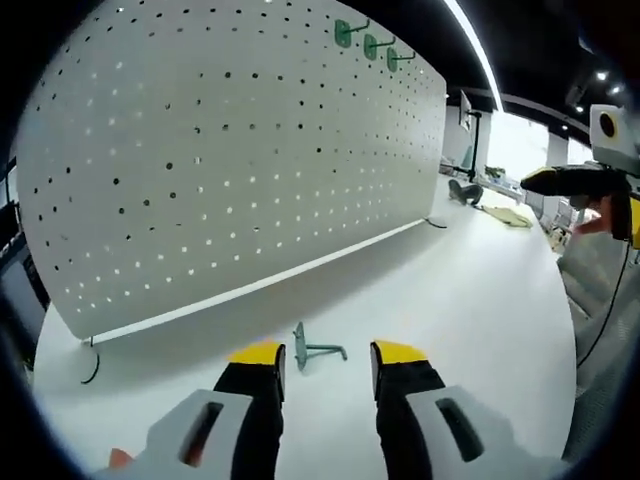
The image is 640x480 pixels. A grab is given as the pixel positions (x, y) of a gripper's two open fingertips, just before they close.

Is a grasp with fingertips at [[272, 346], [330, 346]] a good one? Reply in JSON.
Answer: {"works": true}

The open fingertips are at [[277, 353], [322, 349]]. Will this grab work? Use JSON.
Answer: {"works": true}

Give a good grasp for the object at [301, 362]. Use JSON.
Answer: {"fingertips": [[283, 347], [318, 346]]}

